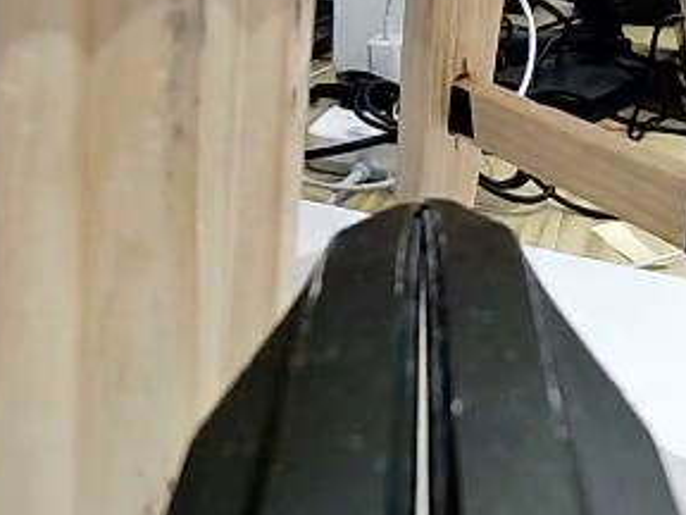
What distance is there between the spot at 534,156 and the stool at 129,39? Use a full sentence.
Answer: The straight-line distance between the spot at 534,156 and the stool at 129,39 is 0.181m.
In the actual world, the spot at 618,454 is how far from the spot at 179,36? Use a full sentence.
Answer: The distance of the spot at 618,454 from the spot at 179,36 is about 0.070m.
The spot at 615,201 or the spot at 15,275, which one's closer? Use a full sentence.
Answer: Of the spot at 15,275 and the spot at 615,201, the one in front from the camera's view is the spot at 15,275.
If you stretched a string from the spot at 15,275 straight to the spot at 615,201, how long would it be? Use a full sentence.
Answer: The spot at 15,275 and the spot at 615,201 are 0.180m apart.
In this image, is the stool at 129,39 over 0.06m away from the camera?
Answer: yes
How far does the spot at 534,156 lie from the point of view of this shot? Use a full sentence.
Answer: From the lens, the spot at 534,156 is about 0.245m away.
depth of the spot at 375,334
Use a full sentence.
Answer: The depth of the spot at 375,334 is 0.071m.
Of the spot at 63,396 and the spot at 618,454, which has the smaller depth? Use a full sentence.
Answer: Weighing the spot at 63,396 against the spot at 618,454 for camera distance, the nearer is the spot at 618,454.
